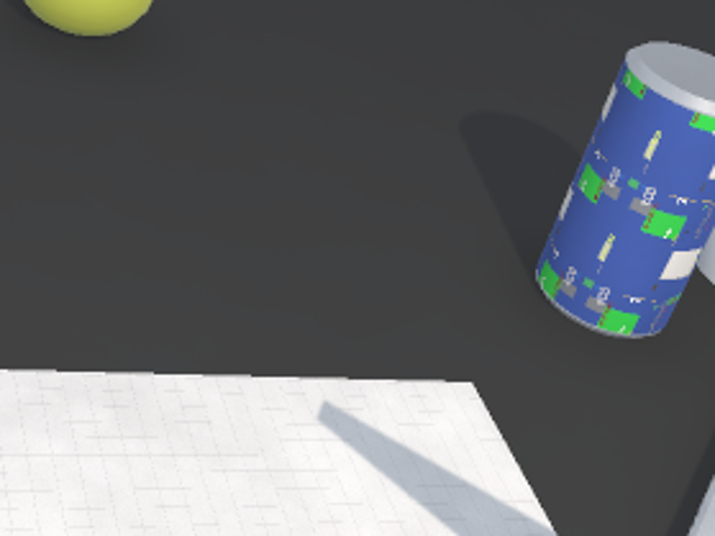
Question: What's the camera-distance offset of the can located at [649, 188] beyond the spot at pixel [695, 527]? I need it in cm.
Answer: roughly 7.6 cm

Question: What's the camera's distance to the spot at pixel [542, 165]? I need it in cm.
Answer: roughly 75.4 cm

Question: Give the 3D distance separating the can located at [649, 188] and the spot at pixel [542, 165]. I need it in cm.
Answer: roughly 17.6 cm

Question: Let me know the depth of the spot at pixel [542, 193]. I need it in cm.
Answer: roughly 72.5 cm

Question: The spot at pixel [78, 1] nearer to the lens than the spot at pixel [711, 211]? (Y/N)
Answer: N

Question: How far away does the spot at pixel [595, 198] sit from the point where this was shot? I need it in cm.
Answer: roughly 59.9 cm

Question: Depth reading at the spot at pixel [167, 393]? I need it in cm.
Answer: roughly 49.8 cm

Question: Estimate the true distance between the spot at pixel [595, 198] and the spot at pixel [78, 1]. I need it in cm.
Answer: roughly 28.0 cm

